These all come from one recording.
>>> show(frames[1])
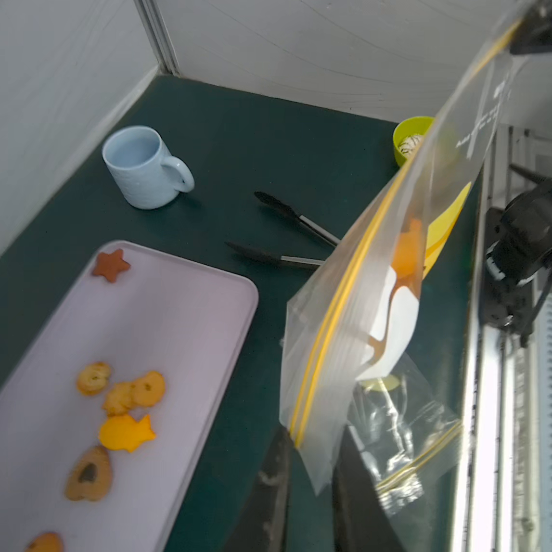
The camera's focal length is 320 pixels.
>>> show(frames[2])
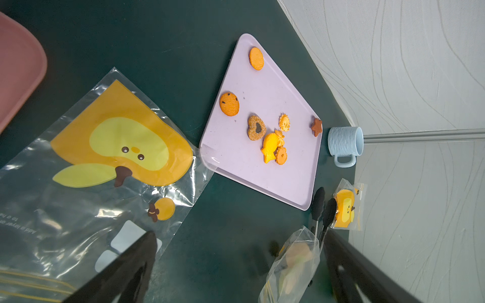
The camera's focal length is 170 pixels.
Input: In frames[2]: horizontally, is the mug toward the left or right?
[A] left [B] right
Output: B
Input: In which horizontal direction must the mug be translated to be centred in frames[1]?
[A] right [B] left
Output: A
